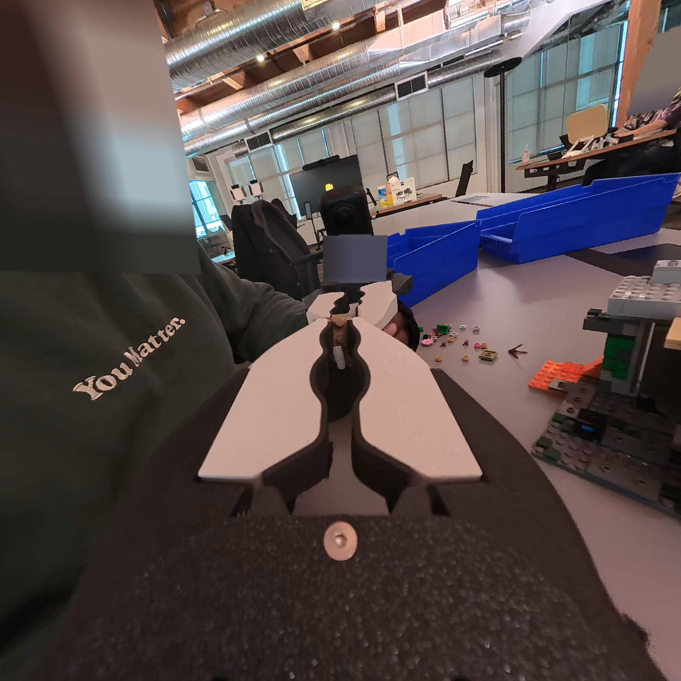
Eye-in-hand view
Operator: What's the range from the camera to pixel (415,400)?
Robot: 83 millimetres
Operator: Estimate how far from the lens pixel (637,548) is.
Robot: 155 millimetres
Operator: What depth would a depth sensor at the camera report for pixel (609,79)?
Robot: 4935 millimetres
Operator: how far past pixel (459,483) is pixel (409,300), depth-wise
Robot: 470 millimetres
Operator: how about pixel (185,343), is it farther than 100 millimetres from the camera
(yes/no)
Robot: Yes
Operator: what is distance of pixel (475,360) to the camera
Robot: 344 millimetres
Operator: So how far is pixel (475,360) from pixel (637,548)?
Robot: 208 millimetres
